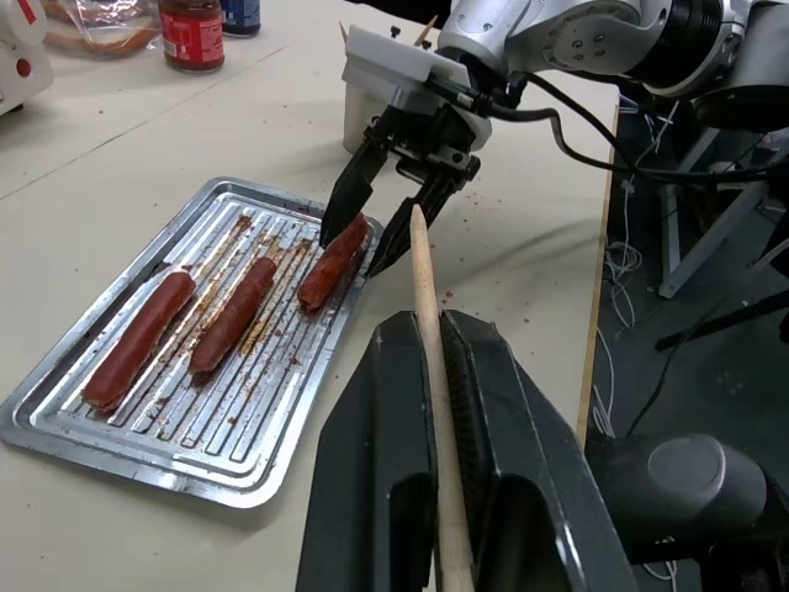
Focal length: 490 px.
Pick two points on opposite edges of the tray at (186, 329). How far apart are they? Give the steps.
Actual size: about 14.1 cm
Endpoints: (101, 294), (319, 384)
Size in the image = sqrt((319 - 101)^2 + (384 - 294)^2) = 236 px
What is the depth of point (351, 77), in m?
0.269
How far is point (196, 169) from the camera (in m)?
0.410
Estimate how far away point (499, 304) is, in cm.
35.0
